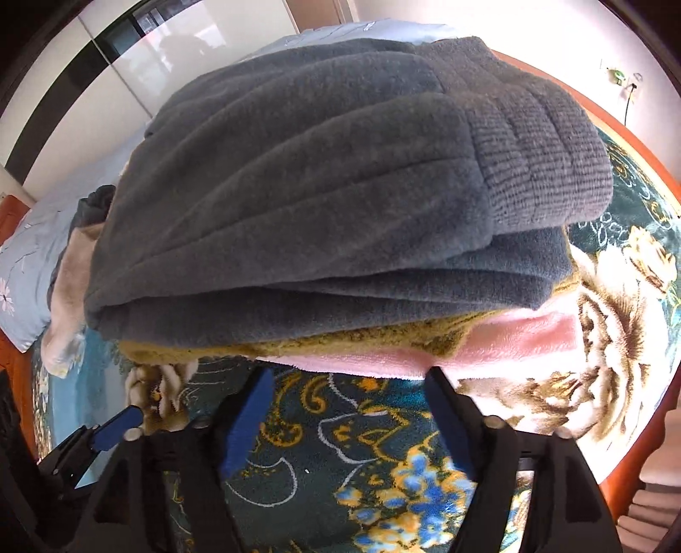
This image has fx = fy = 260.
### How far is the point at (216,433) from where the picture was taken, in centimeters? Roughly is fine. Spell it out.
Seven centimetres

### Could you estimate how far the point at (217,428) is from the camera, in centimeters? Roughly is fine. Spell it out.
Seven centimetres

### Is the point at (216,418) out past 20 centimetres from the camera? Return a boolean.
False

